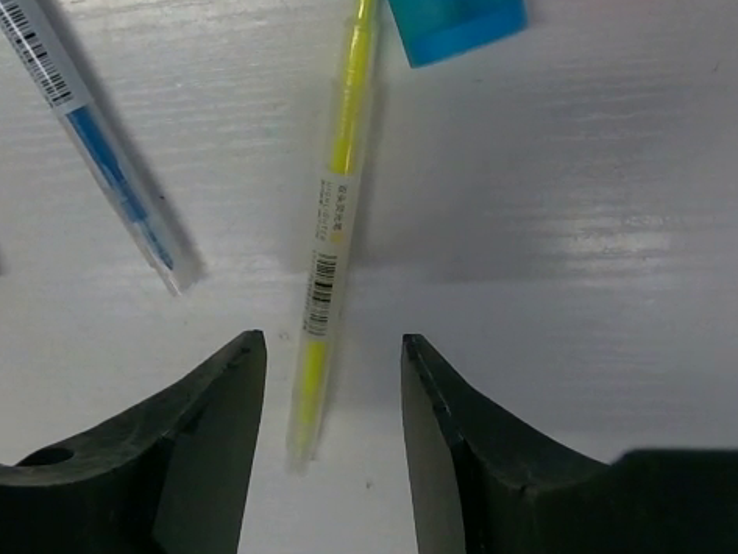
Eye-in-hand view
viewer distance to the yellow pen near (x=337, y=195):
15.1 centimeters.
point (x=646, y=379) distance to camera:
17.7 centimeters.
